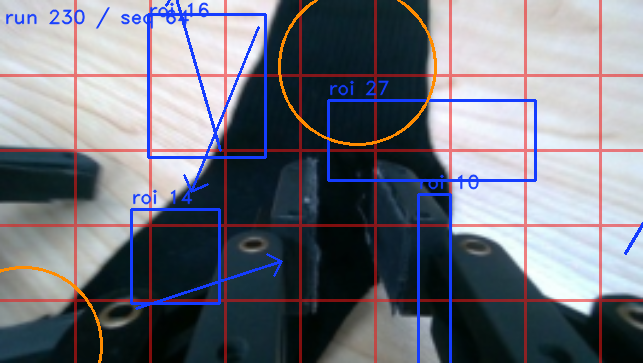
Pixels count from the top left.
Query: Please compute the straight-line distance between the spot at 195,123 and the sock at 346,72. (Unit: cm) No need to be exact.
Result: 7
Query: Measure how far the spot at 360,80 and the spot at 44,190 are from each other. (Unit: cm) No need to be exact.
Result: 14
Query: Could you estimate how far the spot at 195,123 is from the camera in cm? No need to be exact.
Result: 17
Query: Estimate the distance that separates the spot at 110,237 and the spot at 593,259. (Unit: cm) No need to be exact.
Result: 18
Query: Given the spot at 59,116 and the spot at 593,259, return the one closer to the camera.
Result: spot at 593,259
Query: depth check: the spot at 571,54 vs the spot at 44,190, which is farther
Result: spot at 571,54
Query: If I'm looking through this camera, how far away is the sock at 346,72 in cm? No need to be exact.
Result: 16
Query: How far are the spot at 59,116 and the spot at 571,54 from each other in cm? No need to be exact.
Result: 25
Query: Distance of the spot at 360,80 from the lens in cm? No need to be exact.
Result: 16
